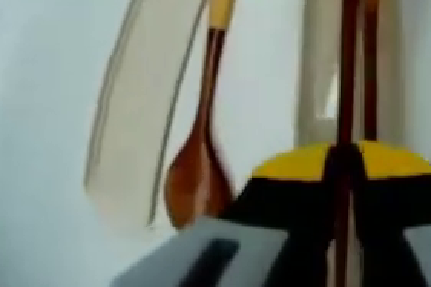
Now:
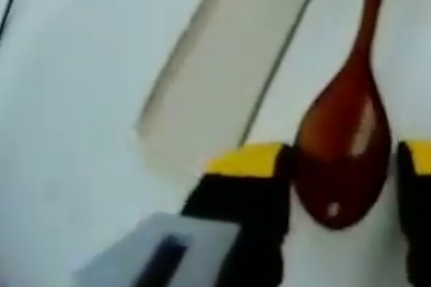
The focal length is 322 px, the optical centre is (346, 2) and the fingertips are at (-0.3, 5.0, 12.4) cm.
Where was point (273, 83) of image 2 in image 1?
[169, 139]
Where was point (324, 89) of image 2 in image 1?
[179, 152]
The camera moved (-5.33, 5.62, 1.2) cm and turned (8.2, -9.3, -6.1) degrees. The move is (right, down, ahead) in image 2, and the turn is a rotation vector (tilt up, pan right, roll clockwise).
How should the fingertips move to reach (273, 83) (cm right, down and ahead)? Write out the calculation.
Same point in image 1: (169, 139)
Lens distortion: too large to triangulate
Depth by eye ≈ 14.1 cm
Right of the camera ≈ -3.3 cm
Down from the camera ≈ 3.7 cm
From the fingertips = (right, down, depth) - fingertips = (-3.3, 3.7, 14.1) - (-0.3, 5.0, 12.4) = (-3.0, -1.3, 1.7) cm
Between the fingers? no
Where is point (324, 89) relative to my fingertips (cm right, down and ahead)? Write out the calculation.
Same point in image 1: (179, 152)
Lens distortion: too large to triangulate
Depth by eye ≈ 13.0 cm
Right of the camera = (x - centre x) * depth / focal length = (324 - 346) * 13.0 / 322 = -0.9 cm
Down from the camera = (y - centre y) * depth / focal length = (89 - 2) * 13.0 / 322 = 3.5 cm
From the fingertips = (right, down, depth) - fingertips = (-0.9, 3.5, 13.0) - (-0.3, 5.0, 12.4) = (-0.6, -1.5, 0.6) cm
Between the fingers? maybe
